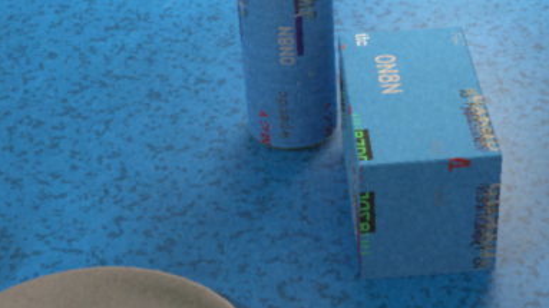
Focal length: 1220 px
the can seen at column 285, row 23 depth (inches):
25.8
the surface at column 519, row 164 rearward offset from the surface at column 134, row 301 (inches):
3.5
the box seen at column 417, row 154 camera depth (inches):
22.7
